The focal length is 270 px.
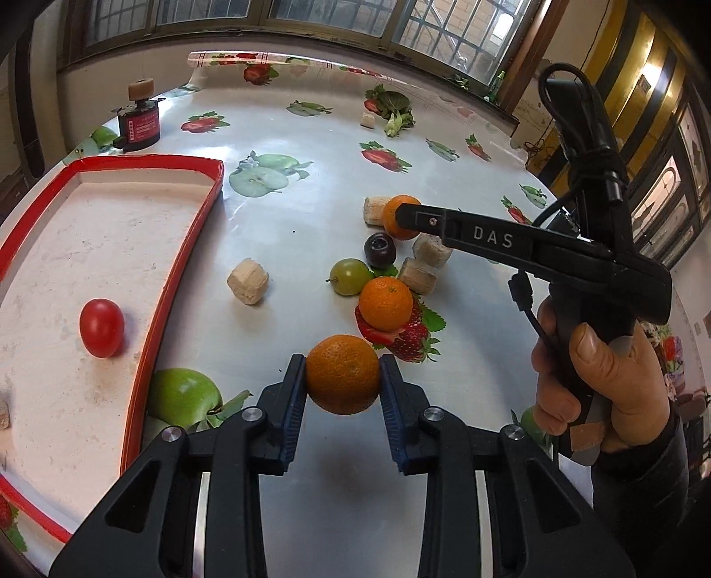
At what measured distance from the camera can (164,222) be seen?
186 mm

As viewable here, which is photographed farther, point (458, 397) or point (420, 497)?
point (458, 397)

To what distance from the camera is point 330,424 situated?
14.1 centimetres

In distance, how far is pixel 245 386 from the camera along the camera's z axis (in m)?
0.14

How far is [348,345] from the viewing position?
111 mm

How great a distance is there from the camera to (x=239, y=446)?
0.206 ft

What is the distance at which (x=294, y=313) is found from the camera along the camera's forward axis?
17.7 centimetres

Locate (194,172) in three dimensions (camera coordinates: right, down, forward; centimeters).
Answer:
(-13.7, -11.0, 21.1)

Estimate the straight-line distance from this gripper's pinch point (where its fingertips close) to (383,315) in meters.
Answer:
0.05

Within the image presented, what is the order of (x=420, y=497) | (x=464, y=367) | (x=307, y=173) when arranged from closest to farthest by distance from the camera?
(x=420, y=497)
(x=464, y=367)
(x=307, y=173)

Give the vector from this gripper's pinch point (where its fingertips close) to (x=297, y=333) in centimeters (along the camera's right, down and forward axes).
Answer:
(-2.8, -0.9, 3.9)

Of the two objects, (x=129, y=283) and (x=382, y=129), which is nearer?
(x=129, y=283)

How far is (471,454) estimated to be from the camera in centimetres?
5.8

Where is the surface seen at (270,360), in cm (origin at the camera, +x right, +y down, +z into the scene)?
(-4.2, 4.1, 15.4)

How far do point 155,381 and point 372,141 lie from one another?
415mm

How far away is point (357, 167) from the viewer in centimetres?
31.2

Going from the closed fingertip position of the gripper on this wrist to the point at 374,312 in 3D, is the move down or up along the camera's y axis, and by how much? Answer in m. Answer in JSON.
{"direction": "up", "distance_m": 0.021}

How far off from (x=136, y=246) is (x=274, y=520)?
0.679 feet

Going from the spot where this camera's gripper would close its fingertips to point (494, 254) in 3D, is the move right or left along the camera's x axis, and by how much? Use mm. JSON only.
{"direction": "right", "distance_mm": 66}

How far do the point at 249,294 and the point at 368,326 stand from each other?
0.08 m

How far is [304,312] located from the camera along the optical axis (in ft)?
0.59

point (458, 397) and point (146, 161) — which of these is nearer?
point (458, 397)

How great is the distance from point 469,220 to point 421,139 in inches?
17.67

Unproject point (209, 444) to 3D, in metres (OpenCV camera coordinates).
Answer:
(-0.040, 0.047, 0.067)

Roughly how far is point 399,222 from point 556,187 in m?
1.47

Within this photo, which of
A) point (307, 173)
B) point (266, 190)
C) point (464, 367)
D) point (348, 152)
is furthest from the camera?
point (348, 152)

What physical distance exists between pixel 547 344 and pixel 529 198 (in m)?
0.54
